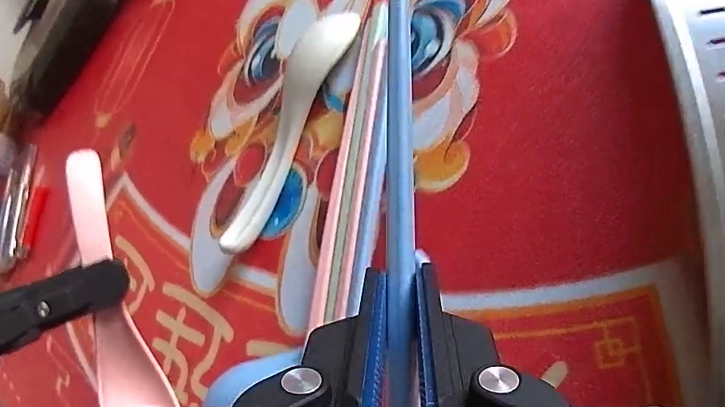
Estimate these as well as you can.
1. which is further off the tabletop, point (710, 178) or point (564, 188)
It's point (710, 178).
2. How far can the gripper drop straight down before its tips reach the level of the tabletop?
The drop is 6 cm.
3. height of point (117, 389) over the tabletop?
It's 6 cm up.
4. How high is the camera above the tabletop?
The camera is at 17 cm.
